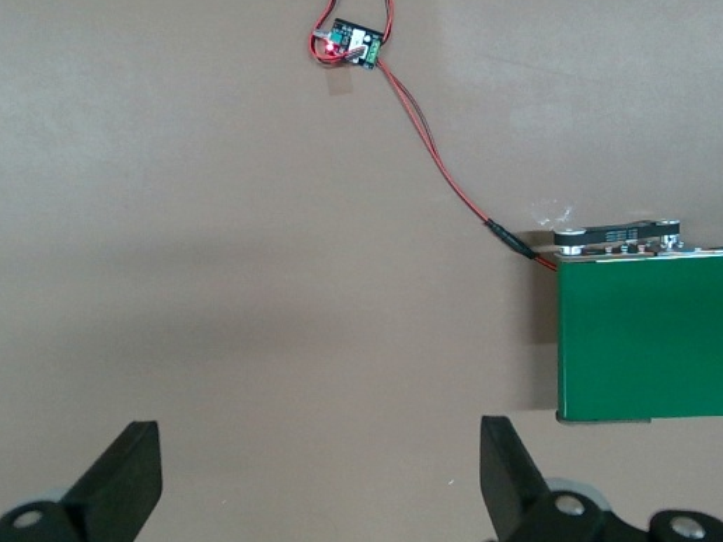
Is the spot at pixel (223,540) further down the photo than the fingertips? Yes.
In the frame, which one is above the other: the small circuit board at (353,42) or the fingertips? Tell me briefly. The small circuit board at (353,42) appears above the fingertips in the frame.
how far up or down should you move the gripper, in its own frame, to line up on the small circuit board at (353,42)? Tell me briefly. It's 8.0 inches up in the gripper's frame.
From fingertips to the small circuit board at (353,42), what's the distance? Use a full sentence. Measured from the fingertips, the small circuit board at (353,42) is 16.6 inches away.
